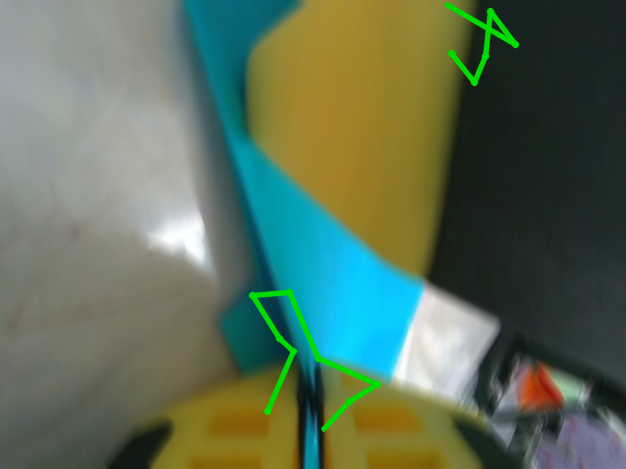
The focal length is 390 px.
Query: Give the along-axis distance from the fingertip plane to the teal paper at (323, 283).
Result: 1.0 centimetres.
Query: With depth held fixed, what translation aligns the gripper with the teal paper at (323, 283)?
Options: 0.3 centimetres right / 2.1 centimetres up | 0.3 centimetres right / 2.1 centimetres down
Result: 0.3 centimetres right / 2.1 centimetres up
